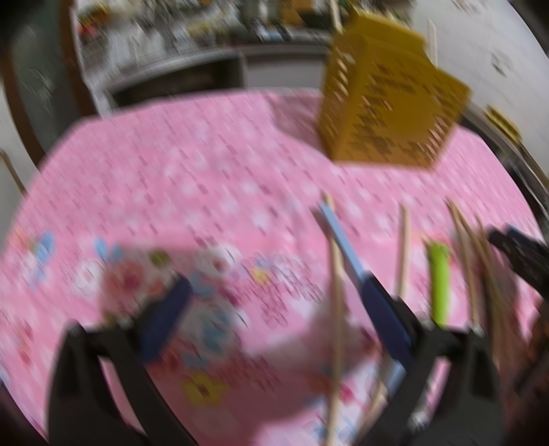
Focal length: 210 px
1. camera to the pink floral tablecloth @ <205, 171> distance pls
0.185m.
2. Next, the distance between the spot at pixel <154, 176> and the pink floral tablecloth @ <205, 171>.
0.053m.
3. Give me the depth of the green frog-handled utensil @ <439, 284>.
0.122m.
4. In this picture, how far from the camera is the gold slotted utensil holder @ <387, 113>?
0.159m.
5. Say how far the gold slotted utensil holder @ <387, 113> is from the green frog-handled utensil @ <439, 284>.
0.155m.
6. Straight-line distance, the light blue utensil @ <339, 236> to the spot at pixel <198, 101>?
0.287m.
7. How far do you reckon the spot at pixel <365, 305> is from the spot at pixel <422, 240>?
0.102m.
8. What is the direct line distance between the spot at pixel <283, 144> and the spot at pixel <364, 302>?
0.171m.
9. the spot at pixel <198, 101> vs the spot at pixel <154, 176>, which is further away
The spot at pixel <198, 101>.
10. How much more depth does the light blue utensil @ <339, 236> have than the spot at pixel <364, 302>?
0.044m.
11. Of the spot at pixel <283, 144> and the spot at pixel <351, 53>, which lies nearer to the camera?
The spot at pixel <351, 53>.
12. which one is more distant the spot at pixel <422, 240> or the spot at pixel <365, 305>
The spot at pixel <422, 240>.
